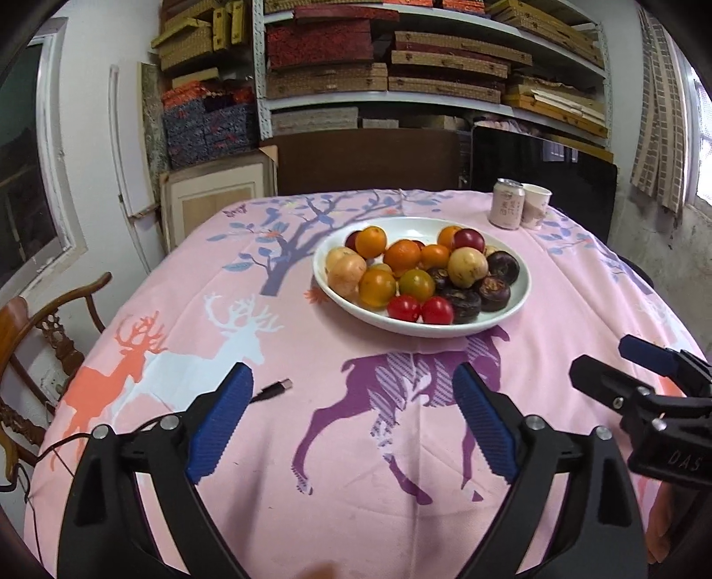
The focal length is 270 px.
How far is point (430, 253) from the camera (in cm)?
30.7
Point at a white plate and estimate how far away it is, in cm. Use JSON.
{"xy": [423, 230], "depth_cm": 40.5}
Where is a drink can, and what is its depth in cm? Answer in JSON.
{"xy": [507, 196], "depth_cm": 42.5}
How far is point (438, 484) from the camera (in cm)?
13.9
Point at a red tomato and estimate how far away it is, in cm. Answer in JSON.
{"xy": [436, 310], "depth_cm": 22.6}
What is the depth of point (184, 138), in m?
1.087
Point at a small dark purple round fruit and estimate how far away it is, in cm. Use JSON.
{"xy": [503, 264], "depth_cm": 27.3}
